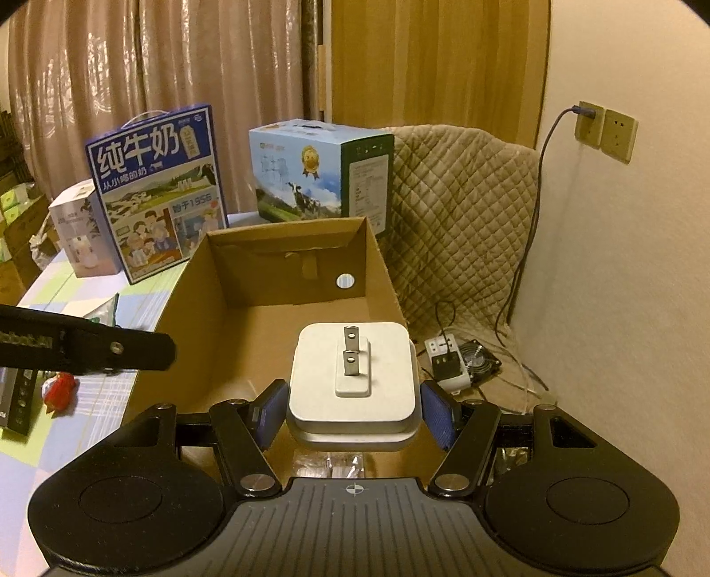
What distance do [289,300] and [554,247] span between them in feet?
2.01

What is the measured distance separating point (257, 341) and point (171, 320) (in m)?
0.15

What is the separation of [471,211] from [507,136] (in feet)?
0.70

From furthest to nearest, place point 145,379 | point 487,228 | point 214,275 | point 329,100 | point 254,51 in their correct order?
point 254,51 → point 487,228 → point 329,100 → point 214,275 → point 145,379

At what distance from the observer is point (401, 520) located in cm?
4.7

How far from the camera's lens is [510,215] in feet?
2.33

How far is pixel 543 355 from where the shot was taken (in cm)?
73.6

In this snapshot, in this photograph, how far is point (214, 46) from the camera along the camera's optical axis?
3.389 ft

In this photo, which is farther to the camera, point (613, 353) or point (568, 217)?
point (568, 217)

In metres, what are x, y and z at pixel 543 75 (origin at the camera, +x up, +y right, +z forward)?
(0.545, 0.446, 0.543)

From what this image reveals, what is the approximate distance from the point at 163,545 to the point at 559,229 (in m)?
0.82

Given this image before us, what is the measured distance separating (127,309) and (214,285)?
0.21 m

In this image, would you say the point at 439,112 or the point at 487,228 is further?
the point at 487,228

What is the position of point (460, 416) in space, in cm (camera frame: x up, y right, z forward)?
(-3.3, 3.2, 9.3)

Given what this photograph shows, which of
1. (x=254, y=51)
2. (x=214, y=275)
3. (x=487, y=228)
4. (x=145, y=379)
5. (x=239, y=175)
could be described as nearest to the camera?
(x=145, y=379)

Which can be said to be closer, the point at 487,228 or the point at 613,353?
the point at 613,353

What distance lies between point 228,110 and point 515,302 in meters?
1.41

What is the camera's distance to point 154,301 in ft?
1.60

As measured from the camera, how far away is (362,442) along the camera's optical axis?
4.76 inches

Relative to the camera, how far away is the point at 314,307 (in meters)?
0.47

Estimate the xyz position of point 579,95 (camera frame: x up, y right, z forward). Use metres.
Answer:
(0.441, 0.471, 0.465)

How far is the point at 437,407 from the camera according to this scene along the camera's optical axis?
0.11 meters

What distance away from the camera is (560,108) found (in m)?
0.54
